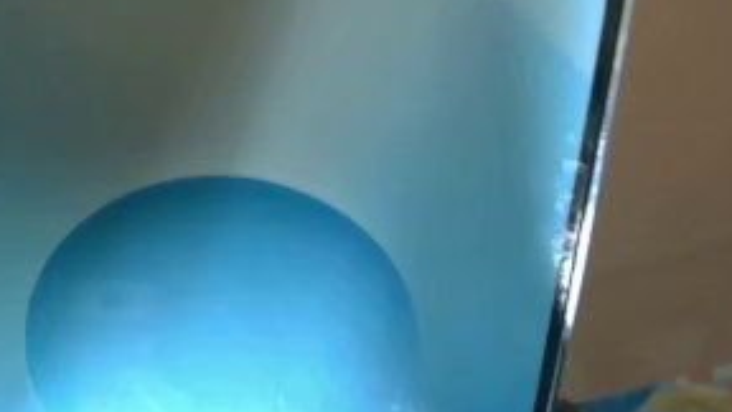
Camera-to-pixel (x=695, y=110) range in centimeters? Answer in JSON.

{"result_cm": 89.1}

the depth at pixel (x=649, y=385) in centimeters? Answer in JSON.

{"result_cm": 98.0}

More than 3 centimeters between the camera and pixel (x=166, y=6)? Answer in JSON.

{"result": true}

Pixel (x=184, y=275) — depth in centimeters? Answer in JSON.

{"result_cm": 8.0}

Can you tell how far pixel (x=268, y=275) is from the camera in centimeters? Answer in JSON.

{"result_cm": 8.1}

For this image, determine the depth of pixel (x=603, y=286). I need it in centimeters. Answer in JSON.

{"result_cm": 94.2}

